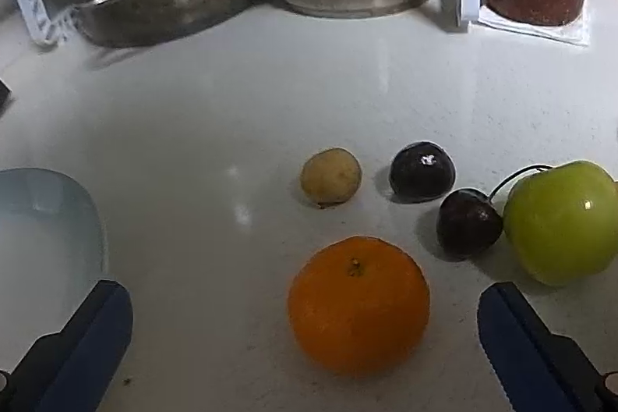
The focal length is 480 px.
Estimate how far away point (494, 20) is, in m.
0.34
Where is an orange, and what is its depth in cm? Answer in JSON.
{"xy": [358, 303], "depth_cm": 13.9}
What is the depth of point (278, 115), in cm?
28.4
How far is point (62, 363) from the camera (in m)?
0.07
